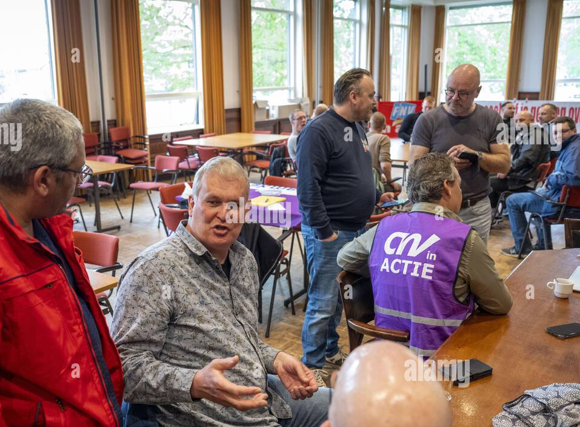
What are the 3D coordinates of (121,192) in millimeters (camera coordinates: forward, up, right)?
(8820, 342, -2761)

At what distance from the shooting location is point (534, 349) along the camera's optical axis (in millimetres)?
1866

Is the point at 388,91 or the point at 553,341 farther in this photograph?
the point at 388,91

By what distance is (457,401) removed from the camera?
5.08ft

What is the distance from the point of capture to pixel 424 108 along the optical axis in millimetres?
10510

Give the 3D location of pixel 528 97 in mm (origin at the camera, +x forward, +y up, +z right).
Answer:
(15526, 3136, 6504)

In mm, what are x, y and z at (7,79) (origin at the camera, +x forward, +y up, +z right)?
(7653, 1910, -4020)

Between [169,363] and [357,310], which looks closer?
[169,363]

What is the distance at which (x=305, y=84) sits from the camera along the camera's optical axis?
12.9m

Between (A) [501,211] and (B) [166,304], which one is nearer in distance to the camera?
(B) [166,304]

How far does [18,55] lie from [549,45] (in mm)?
13014

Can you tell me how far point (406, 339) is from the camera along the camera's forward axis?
88.6 inches

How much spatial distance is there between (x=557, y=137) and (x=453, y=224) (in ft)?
12.5

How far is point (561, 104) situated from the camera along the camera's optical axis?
10.3m

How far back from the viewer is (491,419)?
1461mm

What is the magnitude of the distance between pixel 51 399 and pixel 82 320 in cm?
20

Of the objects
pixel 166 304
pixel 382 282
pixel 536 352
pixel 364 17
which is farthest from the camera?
pixel 364 17

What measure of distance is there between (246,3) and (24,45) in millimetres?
4523

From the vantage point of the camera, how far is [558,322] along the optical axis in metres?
2.08

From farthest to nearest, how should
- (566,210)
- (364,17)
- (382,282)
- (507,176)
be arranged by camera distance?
(364,17)
(507,176)
(566,210)
(382,282)

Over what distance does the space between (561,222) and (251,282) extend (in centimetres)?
428

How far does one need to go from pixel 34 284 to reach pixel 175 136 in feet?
29.8

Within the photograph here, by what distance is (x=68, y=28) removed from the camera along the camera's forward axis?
7952 millimetres
